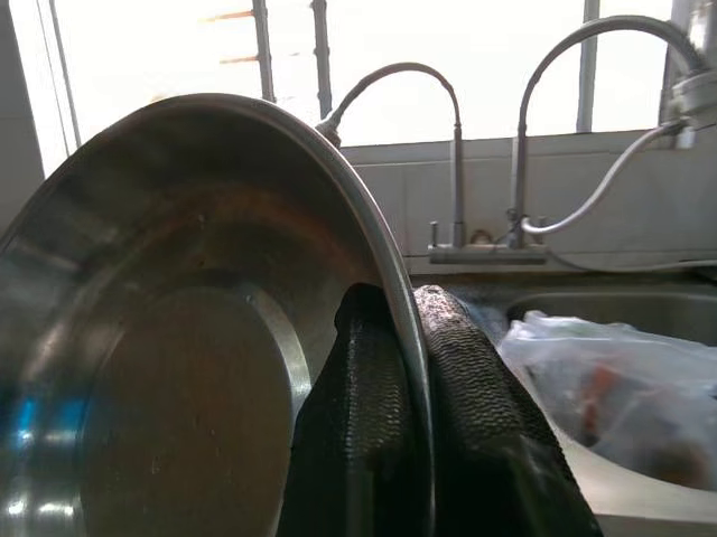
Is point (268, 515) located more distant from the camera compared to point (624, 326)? No.
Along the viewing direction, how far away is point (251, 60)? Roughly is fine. Looks like 85 cm.
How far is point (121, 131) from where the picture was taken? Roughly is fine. Somewhere near 14 cm.
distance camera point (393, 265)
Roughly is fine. Around 8 cm.
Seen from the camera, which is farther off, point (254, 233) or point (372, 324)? I think point (254, 233).
